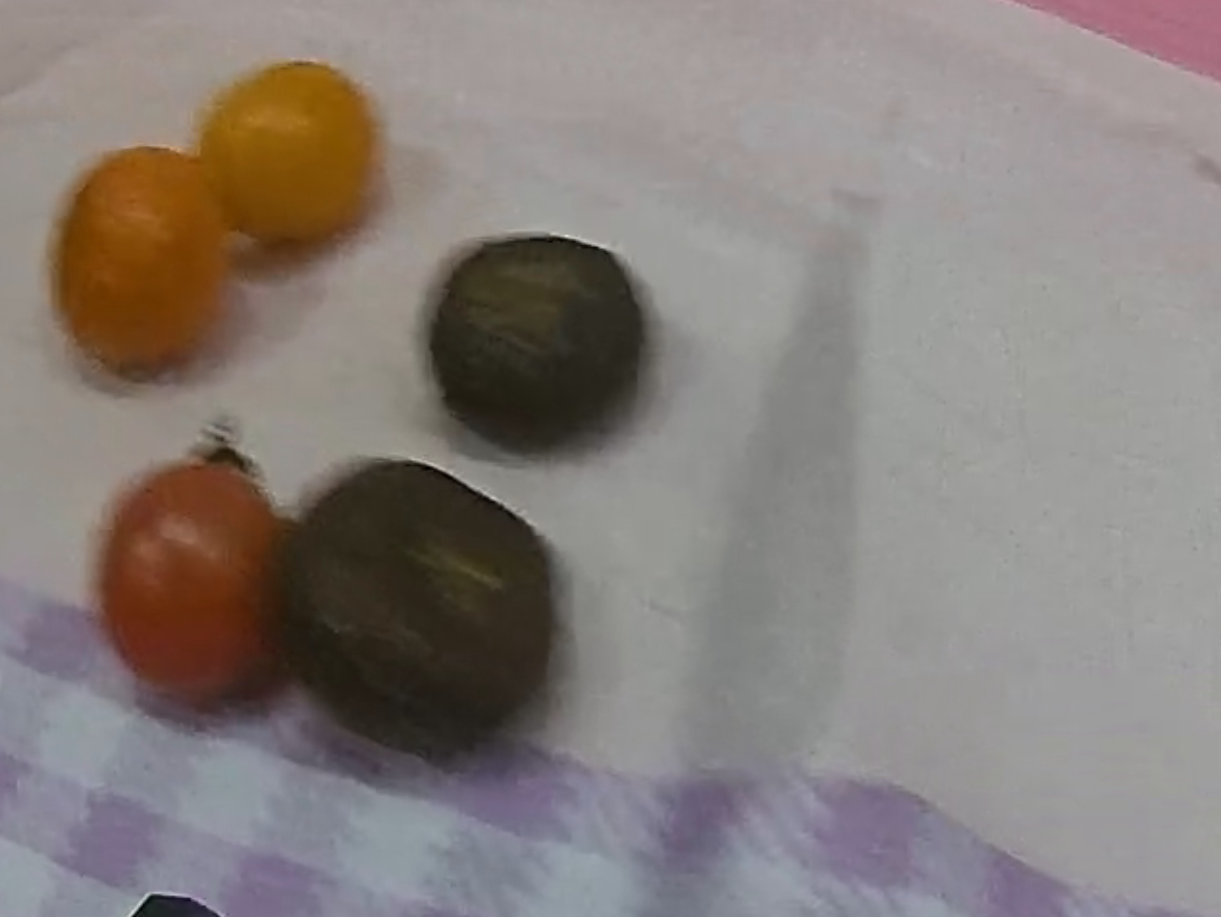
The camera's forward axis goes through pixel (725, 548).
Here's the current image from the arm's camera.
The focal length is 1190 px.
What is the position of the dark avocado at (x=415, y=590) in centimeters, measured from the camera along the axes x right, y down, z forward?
-3.9, 0.3, 14.1
